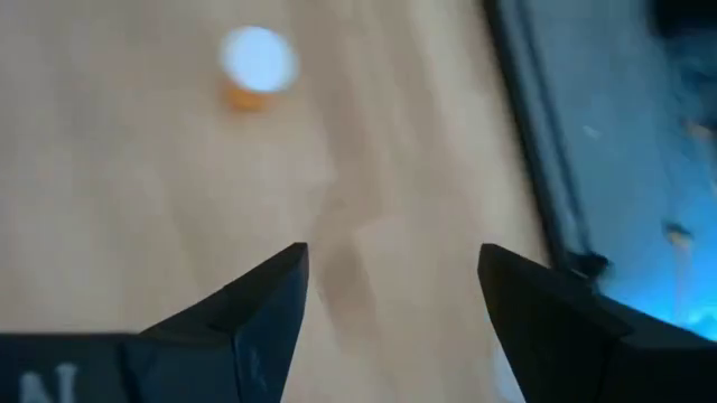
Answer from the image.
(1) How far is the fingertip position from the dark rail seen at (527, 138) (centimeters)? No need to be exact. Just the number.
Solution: 41
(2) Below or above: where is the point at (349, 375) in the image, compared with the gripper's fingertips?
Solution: Below
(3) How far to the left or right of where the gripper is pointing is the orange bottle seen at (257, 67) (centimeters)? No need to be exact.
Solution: 8 to the left
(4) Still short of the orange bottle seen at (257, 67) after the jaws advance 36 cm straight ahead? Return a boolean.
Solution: False
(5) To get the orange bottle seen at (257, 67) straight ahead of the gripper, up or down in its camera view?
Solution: up
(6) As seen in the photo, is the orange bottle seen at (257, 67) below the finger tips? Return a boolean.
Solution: False
